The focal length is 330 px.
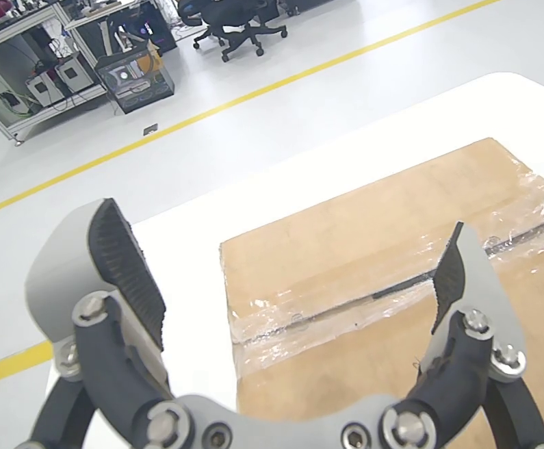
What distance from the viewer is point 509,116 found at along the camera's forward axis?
552 millimetres

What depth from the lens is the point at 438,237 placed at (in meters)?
0.270

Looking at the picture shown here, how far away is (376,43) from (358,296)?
7.986 feet

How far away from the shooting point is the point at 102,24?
2.517 m

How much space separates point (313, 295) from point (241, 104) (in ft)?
6.926

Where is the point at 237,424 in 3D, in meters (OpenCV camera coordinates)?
(-0.007, 0.038, 0.063)

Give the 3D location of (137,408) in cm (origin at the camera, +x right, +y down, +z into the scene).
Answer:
(-2.8, 3.8, 6.9)

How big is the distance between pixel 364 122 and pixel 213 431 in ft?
5.767

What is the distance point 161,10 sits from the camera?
11.307 feet

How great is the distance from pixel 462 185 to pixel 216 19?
299.1 cm

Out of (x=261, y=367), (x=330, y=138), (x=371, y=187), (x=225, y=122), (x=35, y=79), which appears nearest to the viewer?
(x=261, y=367)

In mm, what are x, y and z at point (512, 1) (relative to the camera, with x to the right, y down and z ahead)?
(1679, -1557, 2023)

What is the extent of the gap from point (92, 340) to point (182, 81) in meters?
3.080

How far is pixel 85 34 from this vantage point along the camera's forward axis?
2.597m

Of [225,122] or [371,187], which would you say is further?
[225,122]

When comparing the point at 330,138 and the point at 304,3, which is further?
the point at 304,3

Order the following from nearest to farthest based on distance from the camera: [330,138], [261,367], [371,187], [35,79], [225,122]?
[261,367] → [371,187] → [330,138] → [225,122] → [35,79]

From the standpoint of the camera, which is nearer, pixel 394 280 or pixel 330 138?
pixel 394 280

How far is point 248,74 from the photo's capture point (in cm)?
247.1

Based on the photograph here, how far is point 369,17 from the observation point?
2.521 meters

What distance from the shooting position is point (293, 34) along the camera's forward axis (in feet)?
9.051

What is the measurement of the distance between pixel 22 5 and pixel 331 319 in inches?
152.24

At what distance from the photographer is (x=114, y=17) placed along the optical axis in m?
2.692
